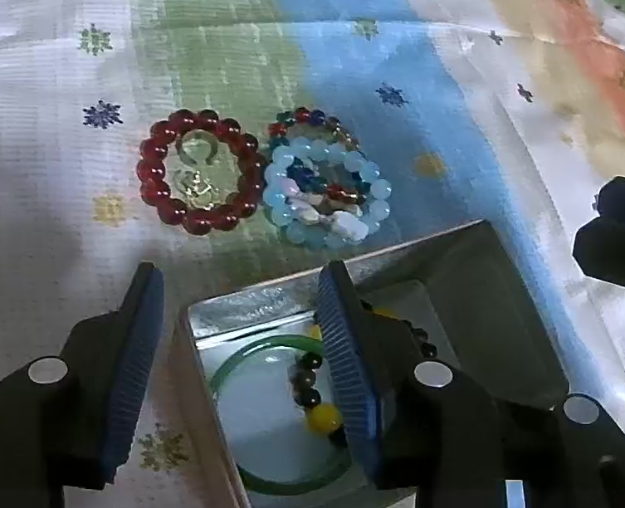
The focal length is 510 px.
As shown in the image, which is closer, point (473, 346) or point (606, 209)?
point (606, 209)

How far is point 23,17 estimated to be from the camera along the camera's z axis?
0.26 metres

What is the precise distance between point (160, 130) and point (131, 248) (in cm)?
7.2

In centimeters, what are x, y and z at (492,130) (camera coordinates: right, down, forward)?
(13.3, -8.4, 34.8)

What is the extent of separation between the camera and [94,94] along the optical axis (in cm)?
25.8

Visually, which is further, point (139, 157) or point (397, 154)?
point (397, 154)

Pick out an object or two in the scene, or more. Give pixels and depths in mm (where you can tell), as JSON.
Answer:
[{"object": "green bangle", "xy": [231, 378]}, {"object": "metal tray", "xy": [497, 271], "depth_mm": 224}, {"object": "red bead bracelet", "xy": [202, 175]}]

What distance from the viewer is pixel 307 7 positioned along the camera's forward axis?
339 millimetres

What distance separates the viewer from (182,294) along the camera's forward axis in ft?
0.78

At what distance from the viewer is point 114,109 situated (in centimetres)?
26.0

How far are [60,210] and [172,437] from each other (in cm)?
12.1

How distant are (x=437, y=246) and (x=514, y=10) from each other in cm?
34.5

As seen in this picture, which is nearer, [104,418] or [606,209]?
[104,418]

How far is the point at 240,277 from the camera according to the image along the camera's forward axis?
0.25 m

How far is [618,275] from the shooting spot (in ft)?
0.43

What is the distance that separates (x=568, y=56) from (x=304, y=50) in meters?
0.30

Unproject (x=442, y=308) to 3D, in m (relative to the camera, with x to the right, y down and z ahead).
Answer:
(0.069, 0.030, 0.264)

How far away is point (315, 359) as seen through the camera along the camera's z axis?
0.24 meters
